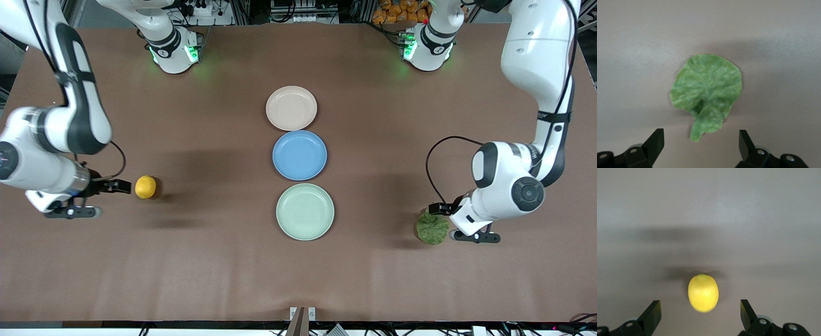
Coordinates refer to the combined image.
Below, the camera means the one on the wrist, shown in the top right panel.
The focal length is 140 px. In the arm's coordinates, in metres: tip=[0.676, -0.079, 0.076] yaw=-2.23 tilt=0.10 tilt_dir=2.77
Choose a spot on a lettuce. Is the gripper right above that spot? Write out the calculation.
Lettuce: at (707, 86)
Spot straight below the gripper: (702, 117)
Gap right in the picture: about 0.009 m
Gap up in the picture: about 0.049 m
Picture right, in the arm's axes = (cos(yaw), sin(yaw)) = (cos(-2.23), sin(-2.23)) = (-0.612, -0.790)
Picture up, in the arm's axes = (-sin(yaw), cos(yaw)) = (0.790, -0.612)
Move = gap right * picture right + gap up * picture up = 0.009 * (-0.612, -0.790) + 0.049 * (0.790, -0.612) = (0.033, -0.037) m
Target = tip + move = (0.676, -0.079) + (0.033, -0.037) = (0.709, -0.116) m
Distance to move = sqrt(0.033^2 + (-0.037)^2) = 0.050 m
Lined up (within 0.02 m)? 0.050 >= 0.02, so no
